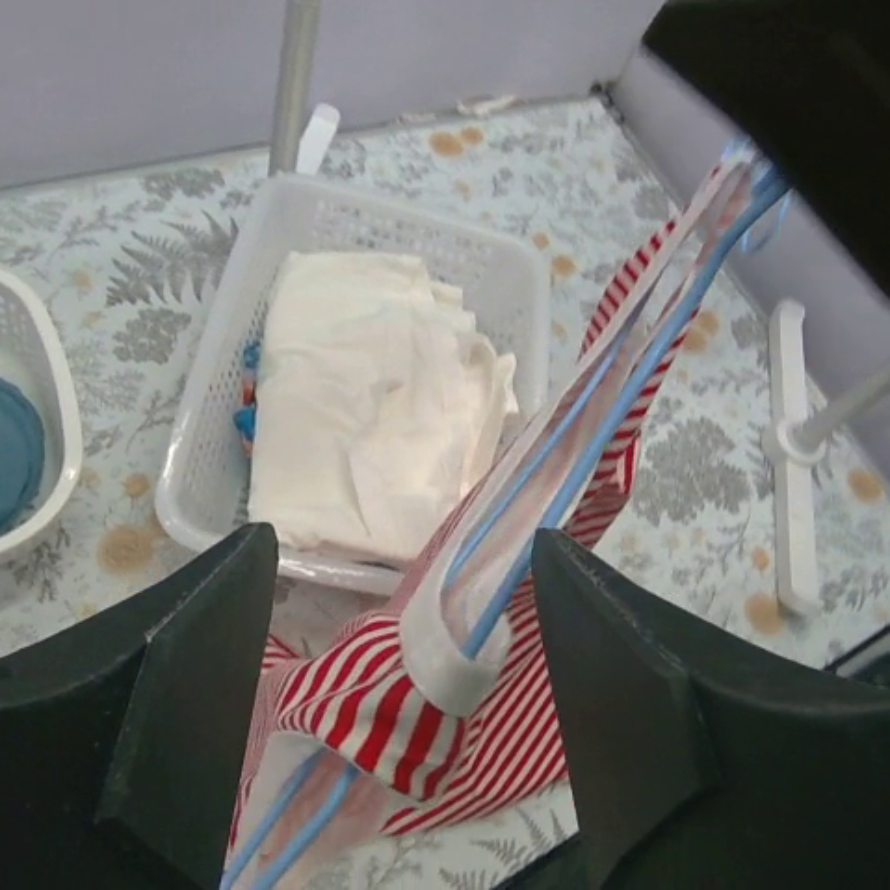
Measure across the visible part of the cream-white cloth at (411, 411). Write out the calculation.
Actual span ≈ 20.2 cm
Edges: (257, 391), (504, 423)
Span in the image = sqrt((504 - 257)^2 + (423 - 391)^2) = 249 px
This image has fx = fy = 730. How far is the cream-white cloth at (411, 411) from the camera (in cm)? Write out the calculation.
Depth = focal length * actual span / span in the image = 730 * 20.2 / 249 = 59.2 cm
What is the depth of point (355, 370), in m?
0.622
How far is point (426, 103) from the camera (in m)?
0.868
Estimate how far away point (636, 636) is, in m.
0.086
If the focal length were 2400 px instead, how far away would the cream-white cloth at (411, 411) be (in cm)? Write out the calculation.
Depth = focal length * actual span / span in the image = 2400 * 20.2 / 249 = 194.7 cm
